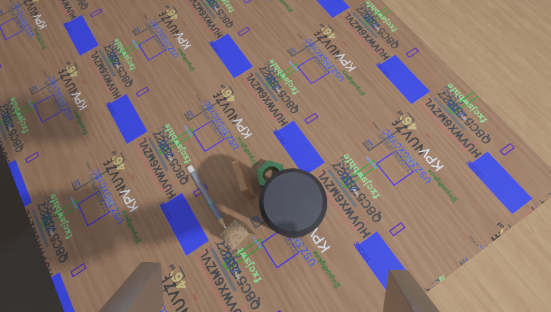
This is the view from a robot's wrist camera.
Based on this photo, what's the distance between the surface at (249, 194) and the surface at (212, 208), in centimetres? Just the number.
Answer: 6
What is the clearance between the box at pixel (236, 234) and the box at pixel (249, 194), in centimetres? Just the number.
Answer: 3
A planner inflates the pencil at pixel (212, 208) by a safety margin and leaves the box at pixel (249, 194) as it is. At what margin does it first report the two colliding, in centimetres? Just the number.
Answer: 4
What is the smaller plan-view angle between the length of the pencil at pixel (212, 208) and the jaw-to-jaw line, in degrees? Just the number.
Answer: 55
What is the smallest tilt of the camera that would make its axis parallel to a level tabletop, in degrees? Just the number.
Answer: 73
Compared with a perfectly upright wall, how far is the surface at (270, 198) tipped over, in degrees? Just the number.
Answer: 90
